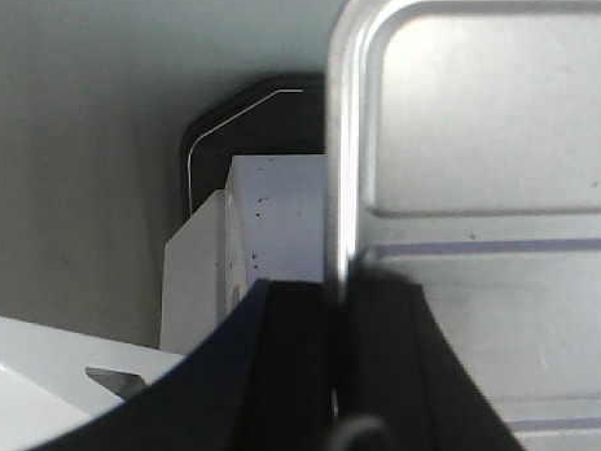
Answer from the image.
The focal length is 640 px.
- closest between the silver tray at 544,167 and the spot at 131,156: the silver tray at 544,167
